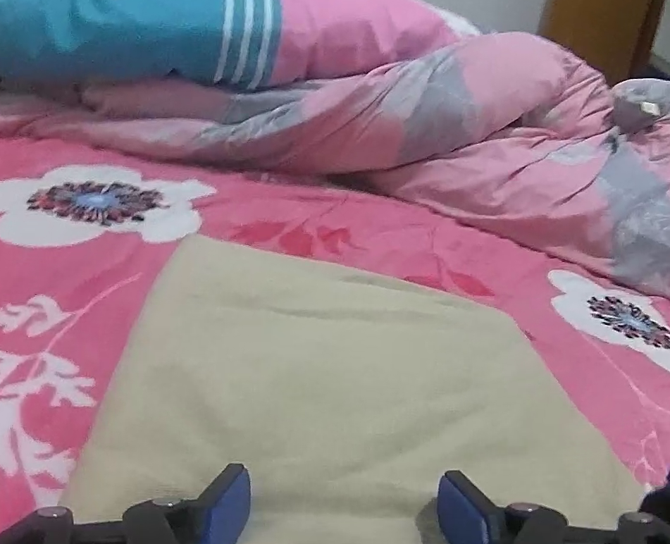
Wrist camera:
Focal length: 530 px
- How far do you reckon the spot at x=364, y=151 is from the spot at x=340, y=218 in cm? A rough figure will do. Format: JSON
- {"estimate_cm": 17}
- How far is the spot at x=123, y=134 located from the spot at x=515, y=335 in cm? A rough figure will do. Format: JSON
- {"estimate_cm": 55}
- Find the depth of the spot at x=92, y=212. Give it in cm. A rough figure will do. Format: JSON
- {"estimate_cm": 44}
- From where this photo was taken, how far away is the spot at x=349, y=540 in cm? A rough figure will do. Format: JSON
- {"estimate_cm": 13}
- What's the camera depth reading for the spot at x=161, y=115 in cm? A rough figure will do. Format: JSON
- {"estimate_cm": 65}
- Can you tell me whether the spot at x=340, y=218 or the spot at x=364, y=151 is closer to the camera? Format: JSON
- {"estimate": "spot at x=340, y=218"}
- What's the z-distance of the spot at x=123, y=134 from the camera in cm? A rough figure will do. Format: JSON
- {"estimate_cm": 63}
